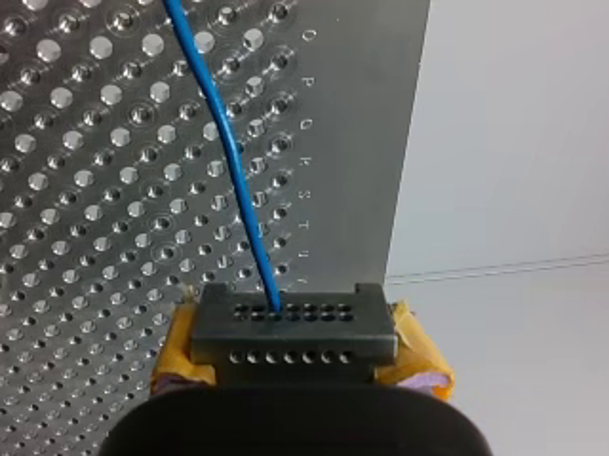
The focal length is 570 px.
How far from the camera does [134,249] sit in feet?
0.952

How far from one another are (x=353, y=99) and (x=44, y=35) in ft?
0.418

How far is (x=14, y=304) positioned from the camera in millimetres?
300

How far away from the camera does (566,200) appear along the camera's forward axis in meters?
1.232

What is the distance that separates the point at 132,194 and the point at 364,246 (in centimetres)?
12.6

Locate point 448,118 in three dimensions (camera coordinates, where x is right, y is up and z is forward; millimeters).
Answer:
(259, 197, 1053)

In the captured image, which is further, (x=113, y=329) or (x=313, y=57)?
(x=113, y=329)

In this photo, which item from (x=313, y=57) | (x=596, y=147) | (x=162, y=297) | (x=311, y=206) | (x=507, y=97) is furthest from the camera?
(x=596, y=147)

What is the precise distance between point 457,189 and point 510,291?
29.0 cm

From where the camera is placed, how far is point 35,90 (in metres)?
0.230

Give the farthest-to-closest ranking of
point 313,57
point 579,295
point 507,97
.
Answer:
point 579,295
point 507,97
point 313,57

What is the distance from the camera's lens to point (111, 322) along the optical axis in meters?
0.320

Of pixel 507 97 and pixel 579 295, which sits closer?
pixel 507 97

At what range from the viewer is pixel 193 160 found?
10.35 inches

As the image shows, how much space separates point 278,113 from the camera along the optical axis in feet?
0.834

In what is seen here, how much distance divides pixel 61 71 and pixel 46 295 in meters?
0.129

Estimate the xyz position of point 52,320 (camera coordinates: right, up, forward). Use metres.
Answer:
(-0.139, -0.051, 0.311)

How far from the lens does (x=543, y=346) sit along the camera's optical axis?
1162 mm

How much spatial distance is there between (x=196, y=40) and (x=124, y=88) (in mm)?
36

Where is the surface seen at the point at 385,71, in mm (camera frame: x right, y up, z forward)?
(35, 68, 251)

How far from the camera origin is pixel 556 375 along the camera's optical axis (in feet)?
3.627

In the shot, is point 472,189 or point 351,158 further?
point 472,189

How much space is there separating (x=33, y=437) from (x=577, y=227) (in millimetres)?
1209
